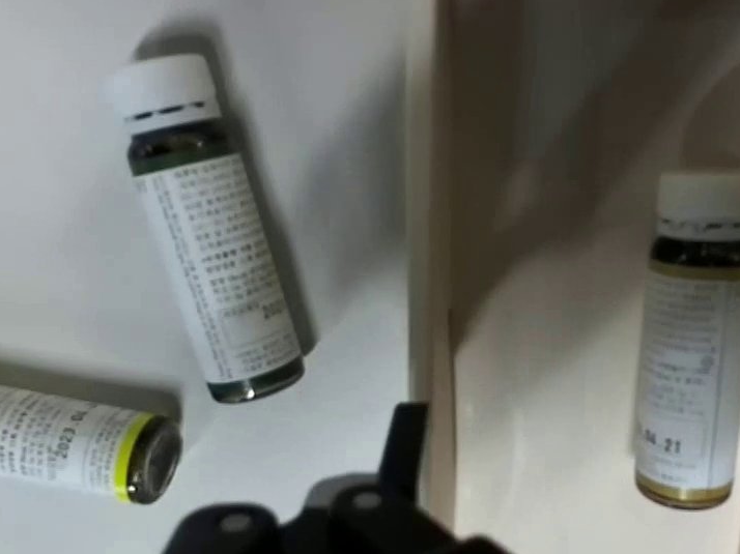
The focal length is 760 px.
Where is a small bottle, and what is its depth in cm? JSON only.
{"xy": [186, 165], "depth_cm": 16.4}
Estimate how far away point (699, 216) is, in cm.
15.8
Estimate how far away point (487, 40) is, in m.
0.171
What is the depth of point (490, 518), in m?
0.211
